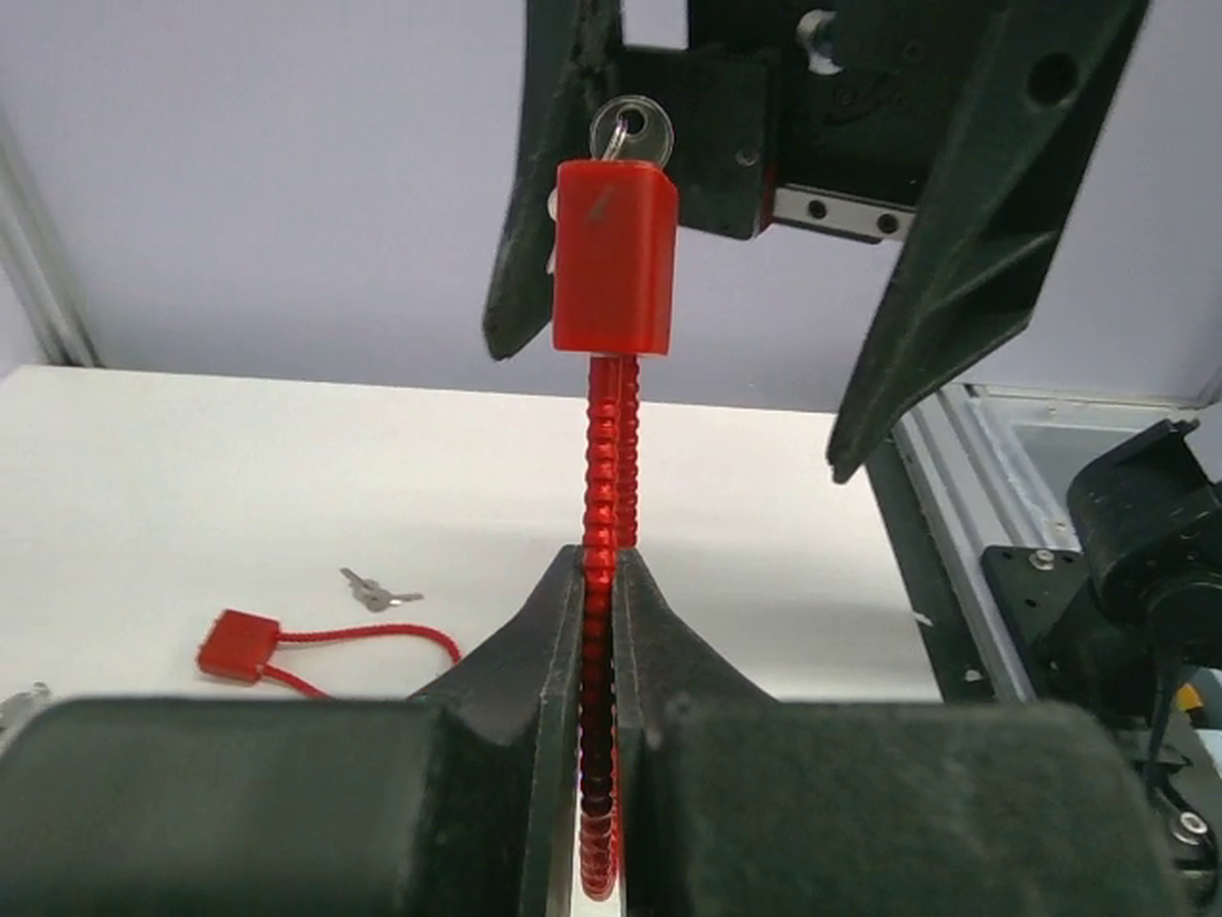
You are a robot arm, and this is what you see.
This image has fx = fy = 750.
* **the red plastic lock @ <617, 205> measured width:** 19 millimeters.
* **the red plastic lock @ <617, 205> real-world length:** 30 millimeters.
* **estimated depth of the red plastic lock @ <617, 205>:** 117 millimeters.
